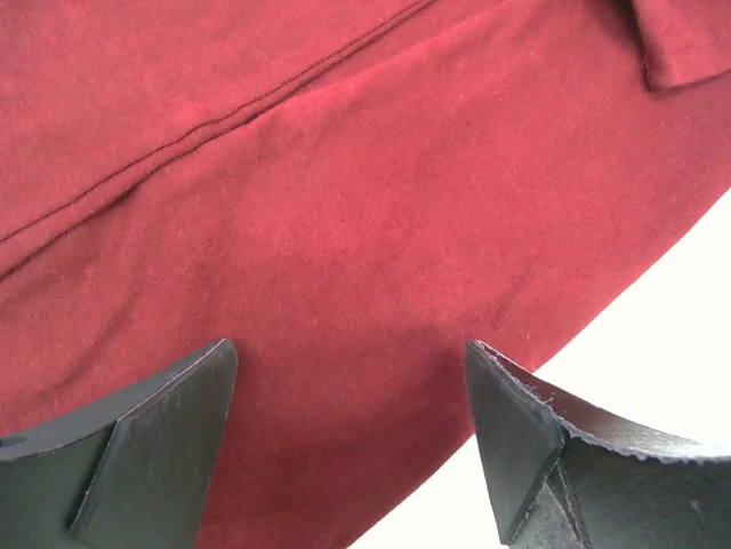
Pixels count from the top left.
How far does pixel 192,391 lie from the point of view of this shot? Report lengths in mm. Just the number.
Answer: 111
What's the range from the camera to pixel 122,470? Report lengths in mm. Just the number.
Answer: 79
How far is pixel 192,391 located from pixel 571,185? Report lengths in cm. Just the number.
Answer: 16
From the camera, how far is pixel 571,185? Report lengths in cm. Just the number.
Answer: 19
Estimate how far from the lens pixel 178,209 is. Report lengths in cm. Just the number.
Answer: 15
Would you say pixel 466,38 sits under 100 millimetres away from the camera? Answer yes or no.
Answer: No.
